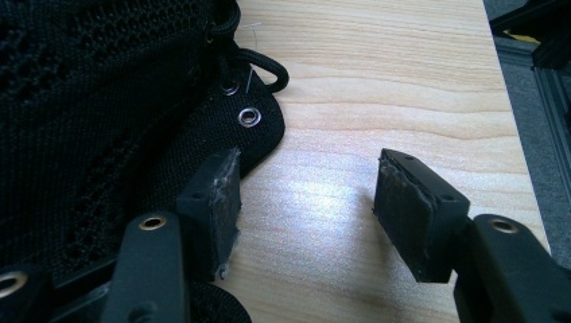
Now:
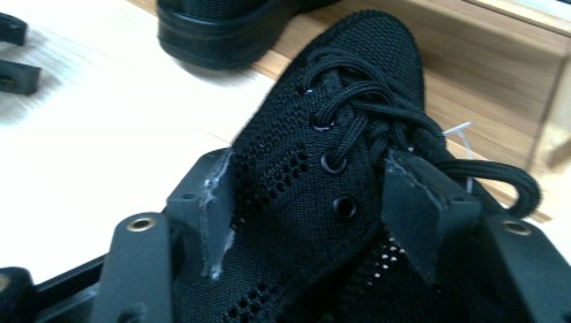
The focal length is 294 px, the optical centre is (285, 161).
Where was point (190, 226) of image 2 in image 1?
on the gripper
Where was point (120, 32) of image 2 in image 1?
out of view
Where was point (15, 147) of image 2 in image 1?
out of view
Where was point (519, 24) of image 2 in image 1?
out of view
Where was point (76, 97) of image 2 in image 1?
out of view
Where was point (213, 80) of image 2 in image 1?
out of view
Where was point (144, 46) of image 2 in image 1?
out of view
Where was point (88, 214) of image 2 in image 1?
out of view
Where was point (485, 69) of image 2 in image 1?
out of view
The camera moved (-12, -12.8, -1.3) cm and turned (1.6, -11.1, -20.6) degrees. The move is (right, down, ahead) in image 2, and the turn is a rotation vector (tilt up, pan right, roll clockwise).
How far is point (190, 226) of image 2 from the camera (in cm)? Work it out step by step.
Same point in image 1: it moves with the camera, so can't triangulate
Depth ≈ 7.1 cm
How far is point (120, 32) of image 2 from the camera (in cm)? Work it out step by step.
Same point in image 1: out of view, so can't triangulate
Depth ≈ 27.3 cm
